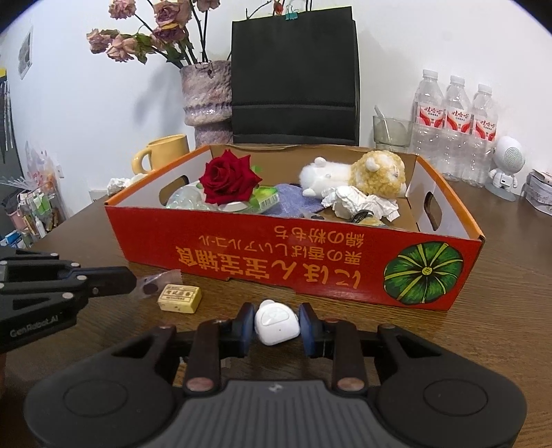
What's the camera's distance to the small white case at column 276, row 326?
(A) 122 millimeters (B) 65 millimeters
A
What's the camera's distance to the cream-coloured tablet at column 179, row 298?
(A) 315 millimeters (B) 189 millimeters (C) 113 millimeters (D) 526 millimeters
B
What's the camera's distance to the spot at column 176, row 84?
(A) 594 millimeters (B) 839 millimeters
A
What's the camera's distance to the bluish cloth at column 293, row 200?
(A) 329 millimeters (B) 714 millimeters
A
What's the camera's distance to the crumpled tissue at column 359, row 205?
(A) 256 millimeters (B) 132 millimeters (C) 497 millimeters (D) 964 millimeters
A
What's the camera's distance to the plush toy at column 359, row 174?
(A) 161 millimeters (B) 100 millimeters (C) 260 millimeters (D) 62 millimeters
C
